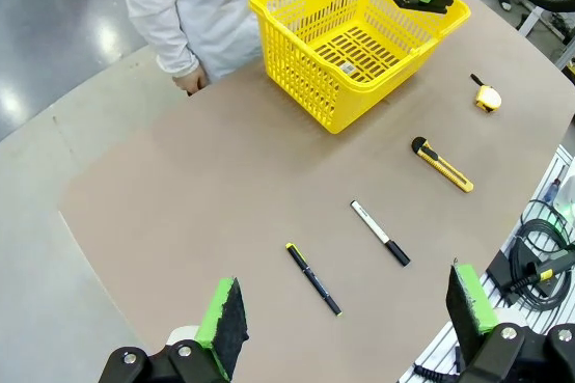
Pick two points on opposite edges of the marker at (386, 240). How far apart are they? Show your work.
Physical size ≈ 13.5 cm
Edges: (352, 203), (407, 263)
Apparent size = √((407 - 352)² + (263 - 203)²) = 81 px
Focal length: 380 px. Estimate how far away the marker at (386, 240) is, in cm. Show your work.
Depth = focal length · physical size / apparent size = 380 · 13.5 / 81 = 63.3 cm
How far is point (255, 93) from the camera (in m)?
0.69
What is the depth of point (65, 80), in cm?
165.0
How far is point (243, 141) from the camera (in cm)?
63.9
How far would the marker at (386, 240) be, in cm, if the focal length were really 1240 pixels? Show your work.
Depth = focal length · physical size / apparent size = 1240 · 13.5 / 81 = 206.7 cm
